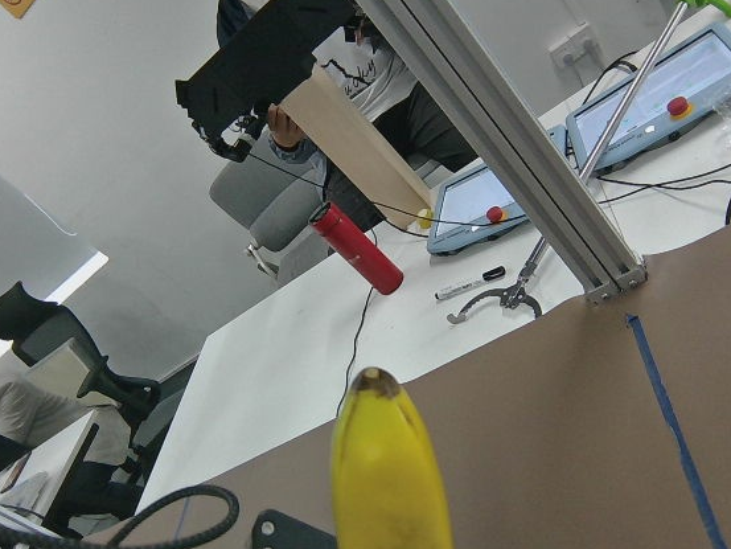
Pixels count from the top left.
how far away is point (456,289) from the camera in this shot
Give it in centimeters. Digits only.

109.2

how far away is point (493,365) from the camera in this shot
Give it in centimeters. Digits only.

75.6

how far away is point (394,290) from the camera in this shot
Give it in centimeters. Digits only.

125.1

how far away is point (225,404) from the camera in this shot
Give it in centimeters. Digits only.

144.6

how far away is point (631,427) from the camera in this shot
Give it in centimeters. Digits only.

57.3

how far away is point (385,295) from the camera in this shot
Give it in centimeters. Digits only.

126.3

